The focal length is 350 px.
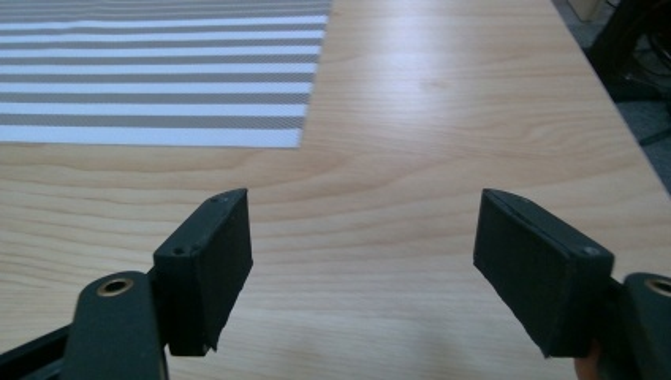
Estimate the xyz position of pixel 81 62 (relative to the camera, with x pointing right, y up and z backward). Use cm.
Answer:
(-19.5, 9.8, -26.3)

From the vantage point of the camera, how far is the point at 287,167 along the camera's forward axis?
18.2 centimetres

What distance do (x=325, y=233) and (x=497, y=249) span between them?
82mm

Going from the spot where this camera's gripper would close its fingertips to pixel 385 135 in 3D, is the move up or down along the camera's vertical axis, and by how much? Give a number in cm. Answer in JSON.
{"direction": "up", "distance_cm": 3.7}

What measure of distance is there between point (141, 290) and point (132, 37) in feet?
0.963

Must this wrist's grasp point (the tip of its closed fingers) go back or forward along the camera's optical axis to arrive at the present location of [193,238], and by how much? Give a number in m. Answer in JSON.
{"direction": "back", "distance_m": 0.041}

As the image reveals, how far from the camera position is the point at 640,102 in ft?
3.918

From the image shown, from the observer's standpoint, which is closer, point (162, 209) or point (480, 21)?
point (162, 209)

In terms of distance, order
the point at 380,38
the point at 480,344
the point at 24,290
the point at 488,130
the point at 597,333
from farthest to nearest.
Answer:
the point at 380,38 > the point at 488,130 > the point at 24,290 > the point at 480,344 > the point at 597,333

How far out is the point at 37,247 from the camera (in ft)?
0.534

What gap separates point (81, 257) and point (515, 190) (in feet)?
0.675

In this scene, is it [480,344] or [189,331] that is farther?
[480,344]

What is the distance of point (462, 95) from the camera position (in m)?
0.207

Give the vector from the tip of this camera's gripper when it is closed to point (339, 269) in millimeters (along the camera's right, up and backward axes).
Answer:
(-7, -27, -33)

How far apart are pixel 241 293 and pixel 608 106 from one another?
0.220 metres

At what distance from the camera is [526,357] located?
0.120 m

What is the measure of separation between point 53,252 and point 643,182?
279 mm

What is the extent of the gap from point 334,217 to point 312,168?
3.3 centimetres

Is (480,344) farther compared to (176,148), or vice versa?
(176,148)

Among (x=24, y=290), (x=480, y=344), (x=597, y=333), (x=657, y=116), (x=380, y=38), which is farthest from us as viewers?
(x=657, y=116)

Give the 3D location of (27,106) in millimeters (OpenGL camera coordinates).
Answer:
(-209, 56, -233)

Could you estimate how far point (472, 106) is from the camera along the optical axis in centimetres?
20.0

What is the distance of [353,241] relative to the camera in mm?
153

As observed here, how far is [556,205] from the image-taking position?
0.157 m

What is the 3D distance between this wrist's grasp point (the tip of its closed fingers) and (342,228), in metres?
0.046

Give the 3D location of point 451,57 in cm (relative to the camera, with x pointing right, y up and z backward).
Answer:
(7.9, 8.9, -23.2)

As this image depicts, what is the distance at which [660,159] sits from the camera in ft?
3.419
